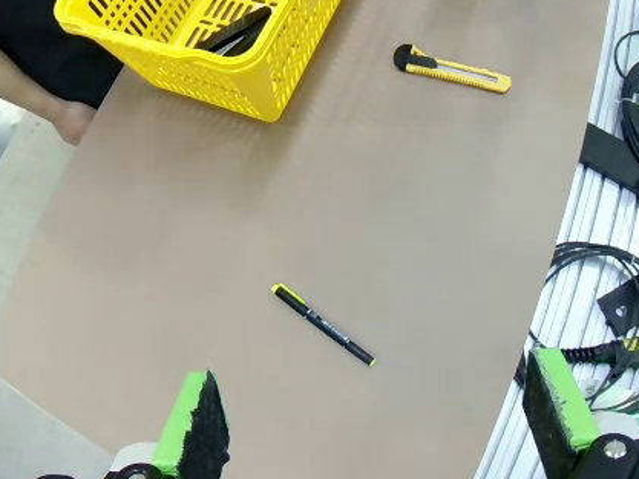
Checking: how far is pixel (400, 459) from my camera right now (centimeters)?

53.2 centimeters

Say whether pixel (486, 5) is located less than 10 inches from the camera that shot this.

no

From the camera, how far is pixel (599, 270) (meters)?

0.687 meters

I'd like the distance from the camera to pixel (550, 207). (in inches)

22.7 inches

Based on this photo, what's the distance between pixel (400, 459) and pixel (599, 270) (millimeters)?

381 millimeters

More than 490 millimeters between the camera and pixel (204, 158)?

yes

